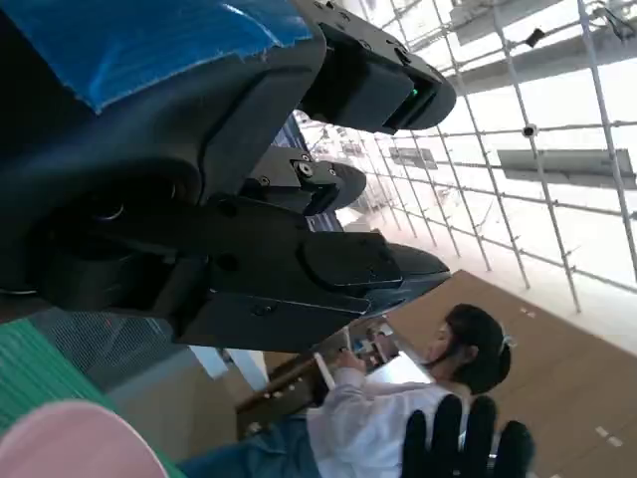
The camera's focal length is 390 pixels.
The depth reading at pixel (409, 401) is 81.3 cm.
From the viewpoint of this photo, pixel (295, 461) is 83.7 cm away.
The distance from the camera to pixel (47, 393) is 36.7 cm.
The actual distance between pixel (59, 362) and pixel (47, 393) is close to 4.5 cm.
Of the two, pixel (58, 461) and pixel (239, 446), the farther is pixel (239, 446).
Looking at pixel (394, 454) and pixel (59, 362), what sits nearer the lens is pixel (59, 362).
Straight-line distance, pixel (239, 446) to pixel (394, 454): 34.4 cm.
